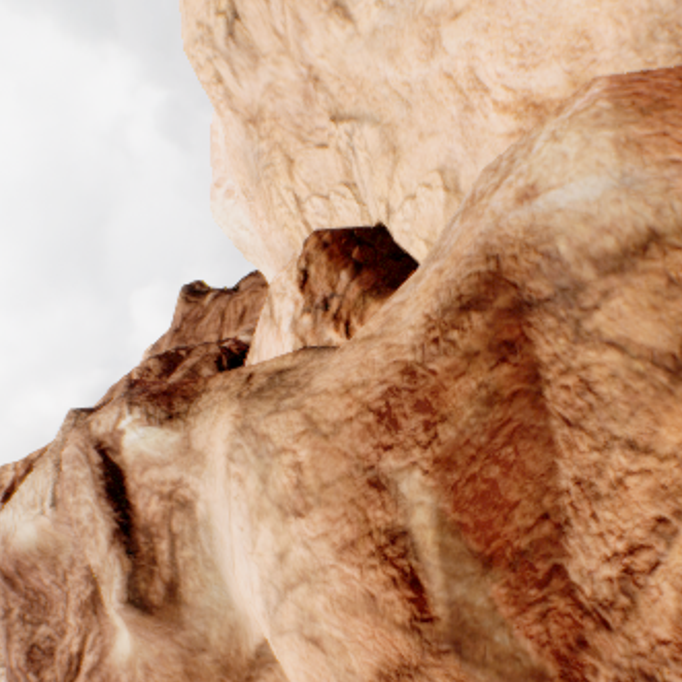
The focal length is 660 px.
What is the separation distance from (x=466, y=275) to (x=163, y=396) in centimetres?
492

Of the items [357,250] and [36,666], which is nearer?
[357,250]

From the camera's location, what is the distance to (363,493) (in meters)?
5.62

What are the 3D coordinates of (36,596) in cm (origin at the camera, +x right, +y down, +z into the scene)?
(-572, 484, 1203)

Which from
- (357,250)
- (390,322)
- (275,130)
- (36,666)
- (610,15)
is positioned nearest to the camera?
(390,322)

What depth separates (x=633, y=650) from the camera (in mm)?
4322

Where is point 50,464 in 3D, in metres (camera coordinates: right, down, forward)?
(-5.03, 2.21, 11.50)

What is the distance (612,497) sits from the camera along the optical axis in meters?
4.87

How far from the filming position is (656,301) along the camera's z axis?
516 cm

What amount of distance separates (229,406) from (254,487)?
149cm

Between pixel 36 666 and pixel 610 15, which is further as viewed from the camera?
pixel 36 666

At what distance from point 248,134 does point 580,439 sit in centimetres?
1178

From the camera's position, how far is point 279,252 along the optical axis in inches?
661

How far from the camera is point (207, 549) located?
8.19 metres

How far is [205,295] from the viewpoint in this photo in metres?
43.2

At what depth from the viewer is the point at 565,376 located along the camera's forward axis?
553 centimetres

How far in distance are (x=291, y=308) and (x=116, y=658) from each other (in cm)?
623

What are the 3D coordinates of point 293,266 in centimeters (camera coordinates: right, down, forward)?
(-77, -114, 1142)

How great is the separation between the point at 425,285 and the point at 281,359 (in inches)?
97.7

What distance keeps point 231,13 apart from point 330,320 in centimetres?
700

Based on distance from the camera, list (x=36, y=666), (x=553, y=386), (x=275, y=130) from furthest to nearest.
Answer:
(x=275, y=130) > (x=36, y=666) > (x=553, y=386)

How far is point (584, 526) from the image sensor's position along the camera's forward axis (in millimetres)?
4908
